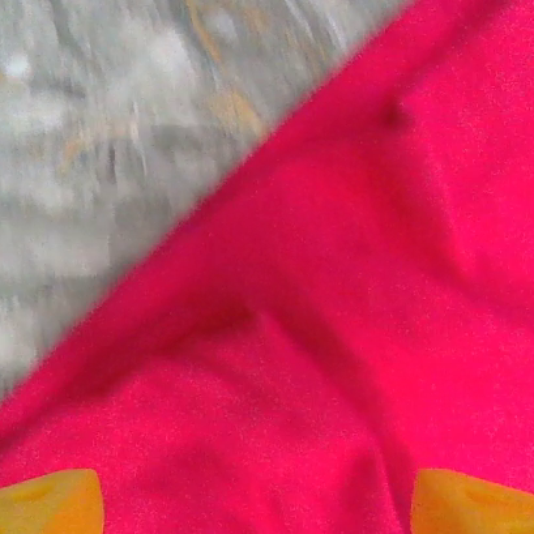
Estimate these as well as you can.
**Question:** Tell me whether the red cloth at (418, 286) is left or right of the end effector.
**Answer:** Right.

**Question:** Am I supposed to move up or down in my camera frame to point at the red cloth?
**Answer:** Up.

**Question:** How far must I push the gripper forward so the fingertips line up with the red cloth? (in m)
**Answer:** ~0.046 m.

